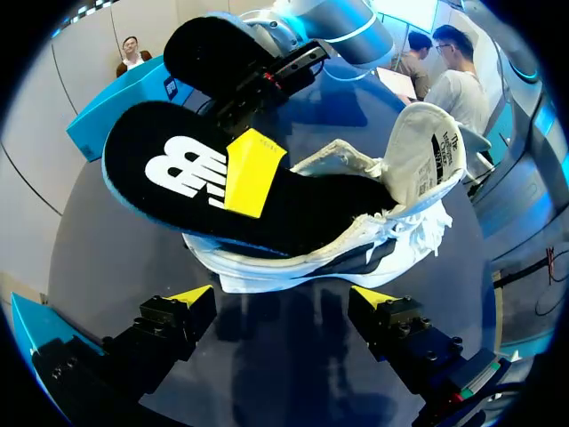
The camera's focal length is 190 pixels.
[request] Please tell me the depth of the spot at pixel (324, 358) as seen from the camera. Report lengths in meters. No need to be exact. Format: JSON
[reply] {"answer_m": 0.15}
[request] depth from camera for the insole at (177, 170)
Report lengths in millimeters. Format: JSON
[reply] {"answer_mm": 65}
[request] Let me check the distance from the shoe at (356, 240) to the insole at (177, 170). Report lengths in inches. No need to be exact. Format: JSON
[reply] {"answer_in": 4}
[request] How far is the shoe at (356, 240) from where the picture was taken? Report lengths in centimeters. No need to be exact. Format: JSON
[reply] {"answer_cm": 11}
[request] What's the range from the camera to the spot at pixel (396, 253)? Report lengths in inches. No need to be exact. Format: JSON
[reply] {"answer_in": 6}
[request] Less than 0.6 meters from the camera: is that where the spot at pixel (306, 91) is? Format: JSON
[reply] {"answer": true}
